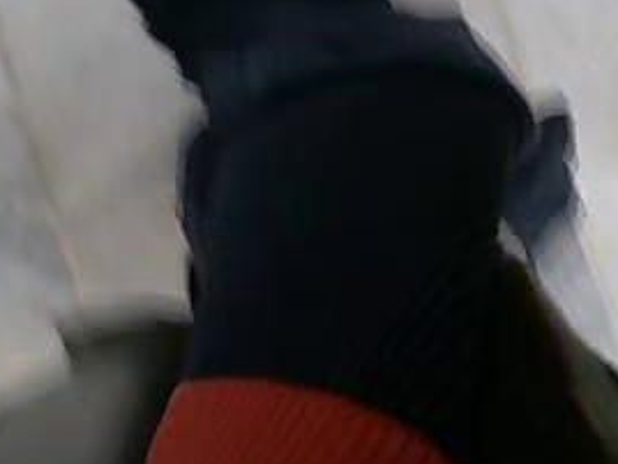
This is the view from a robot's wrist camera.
camera to the point at (462, 213) longer than camera to the point at (134, 208)?
[A] Yes
[B] No
B
How far does the camera sit from the point at (312, 326)?
[A] 3.0 in
[B] 1.4 in
A
Length of the straight line joining the point at (61, 308) and the point at (134, 208)?
[A] 6.9 in
[B] 3.3 in
B
Guess how far the point at (61, 308) is from the lens.
[A] 24.8 in
[B] 8.9 in
[C] 14.9 in
A
Camera distance of the point at (51, 192)?
[A] 24.6 in
[B] 116.8 in
[C] 53.5 in
A
Determine the distance from the point at (561, 81) to the point at (51, 192).
[A] 13.5 in
[B] 22.5 in
A
